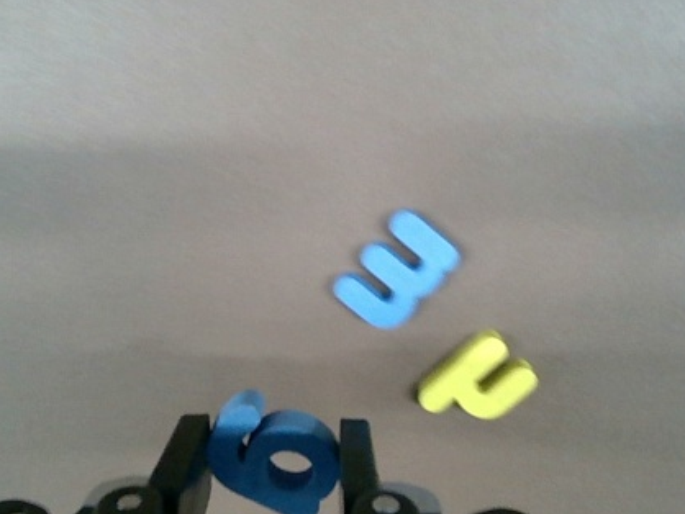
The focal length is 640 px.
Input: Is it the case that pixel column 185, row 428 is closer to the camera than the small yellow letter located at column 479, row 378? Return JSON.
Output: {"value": true}
